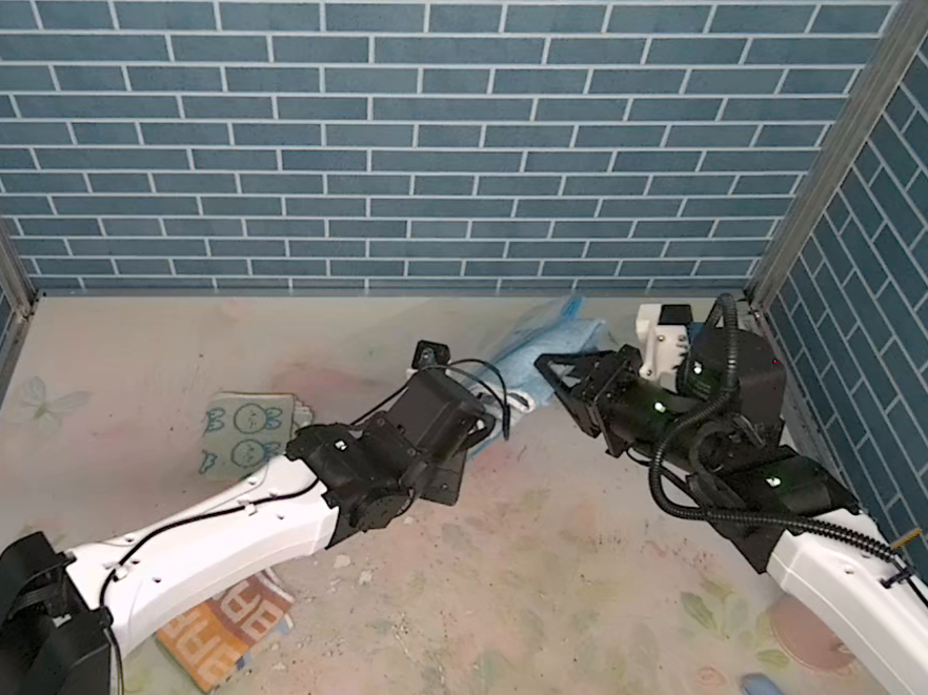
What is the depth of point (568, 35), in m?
0.946
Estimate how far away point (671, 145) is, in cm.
106.8
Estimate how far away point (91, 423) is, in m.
1.083
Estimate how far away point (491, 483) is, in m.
1.019
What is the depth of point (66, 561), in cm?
46.3
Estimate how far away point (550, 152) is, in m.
1.071
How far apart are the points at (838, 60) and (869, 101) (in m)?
0.072
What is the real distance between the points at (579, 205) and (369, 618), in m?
0.658
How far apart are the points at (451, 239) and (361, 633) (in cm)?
59.9
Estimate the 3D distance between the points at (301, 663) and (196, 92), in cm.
71.7
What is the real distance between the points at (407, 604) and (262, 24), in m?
0.714
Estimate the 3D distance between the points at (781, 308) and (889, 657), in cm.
87.1
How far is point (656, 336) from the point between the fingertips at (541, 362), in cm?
10.9
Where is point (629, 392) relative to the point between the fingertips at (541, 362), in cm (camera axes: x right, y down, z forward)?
5.5, 2.7, -9.5
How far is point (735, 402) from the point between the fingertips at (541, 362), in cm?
22.4
